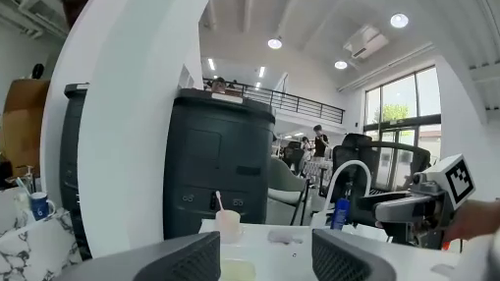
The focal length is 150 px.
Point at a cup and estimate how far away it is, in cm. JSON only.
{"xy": [227, 219], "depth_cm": 45.7}
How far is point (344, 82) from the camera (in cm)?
646.3
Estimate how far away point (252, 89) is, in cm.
609.4
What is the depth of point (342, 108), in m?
6.921
